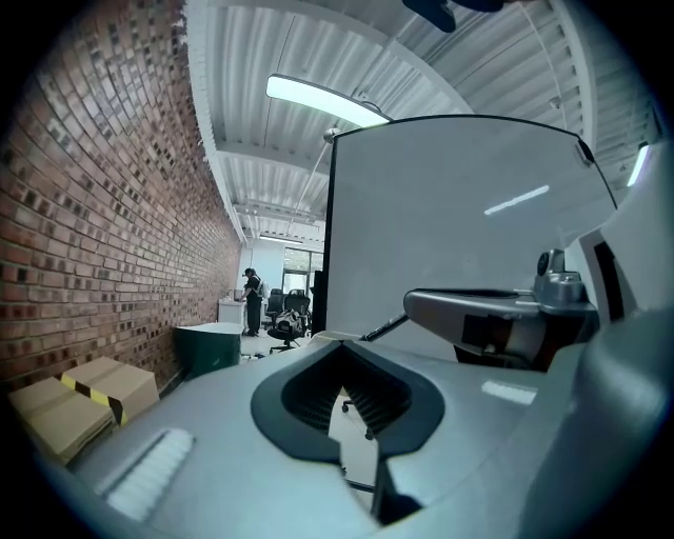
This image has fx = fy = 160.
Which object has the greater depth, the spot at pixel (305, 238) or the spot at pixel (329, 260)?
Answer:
spot at pixel (305, 238)
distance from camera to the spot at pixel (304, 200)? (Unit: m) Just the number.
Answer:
3.09
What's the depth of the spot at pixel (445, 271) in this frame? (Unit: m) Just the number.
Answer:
0.34
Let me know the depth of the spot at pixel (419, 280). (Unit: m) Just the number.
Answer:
0.36
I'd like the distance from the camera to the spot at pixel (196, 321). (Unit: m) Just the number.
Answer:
1.57
